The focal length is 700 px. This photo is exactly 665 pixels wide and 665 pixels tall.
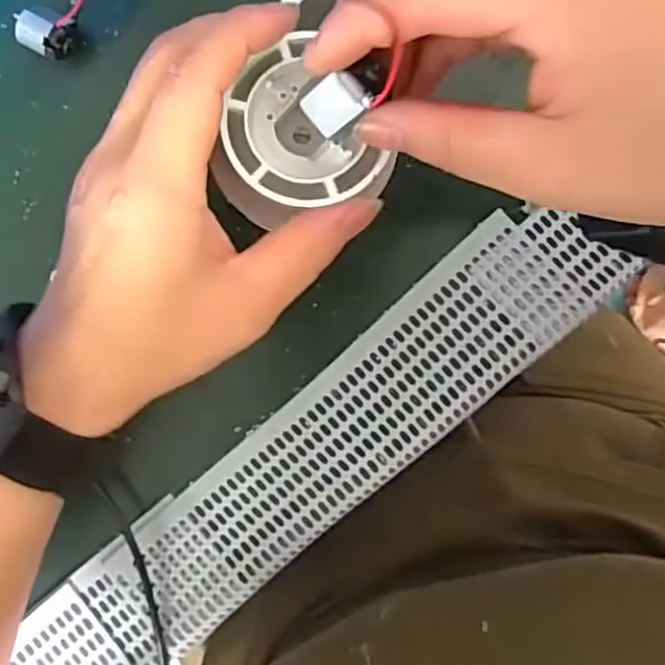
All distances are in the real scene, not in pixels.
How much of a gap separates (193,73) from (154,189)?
33 millimetres

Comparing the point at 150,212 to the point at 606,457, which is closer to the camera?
the point at 150,212

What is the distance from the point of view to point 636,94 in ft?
0.486

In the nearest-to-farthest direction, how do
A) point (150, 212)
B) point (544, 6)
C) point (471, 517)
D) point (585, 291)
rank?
point (544, 6) → point (150, 212) → point (585, 291) → point (471, 517)

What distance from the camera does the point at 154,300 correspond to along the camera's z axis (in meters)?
0.191

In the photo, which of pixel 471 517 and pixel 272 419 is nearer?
pixel 272 419

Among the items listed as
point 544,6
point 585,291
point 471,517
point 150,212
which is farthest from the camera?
point 471,517

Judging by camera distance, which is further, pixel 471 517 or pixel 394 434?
pixel 471 517

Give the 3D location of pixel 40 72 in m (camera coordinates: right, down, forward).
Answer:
(-0.128, -0.114, 0.280)

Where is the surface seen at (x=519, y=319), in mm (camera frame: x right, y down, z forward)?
(75, -8, 303)

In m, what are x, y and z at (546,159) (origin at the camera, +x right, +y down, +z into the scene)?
(0.049, -0.041, 0.167)

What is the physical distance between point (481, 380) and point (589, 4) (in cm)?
18.6

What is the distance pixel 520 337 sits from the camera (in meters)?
0.303

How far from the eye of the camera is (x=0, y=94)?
0.281m

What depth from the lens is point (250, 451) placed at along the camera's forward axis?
0.309 metres

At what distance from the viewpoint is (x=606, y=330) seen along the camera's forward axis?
0.441 metres

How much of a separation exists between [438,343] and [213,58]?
0.167 metres

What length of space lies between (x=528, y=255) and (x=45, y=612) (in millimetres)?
256

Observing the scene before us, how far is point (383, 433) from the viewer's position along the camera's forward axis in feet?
1.014

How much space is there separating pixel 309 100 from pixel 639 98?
83mm

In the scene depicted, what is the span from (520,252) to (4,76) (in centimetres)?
23.5

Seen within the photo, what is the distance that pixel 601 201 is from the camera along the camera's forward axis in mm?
171

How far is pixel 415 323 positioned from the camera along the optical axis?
0.304 metres
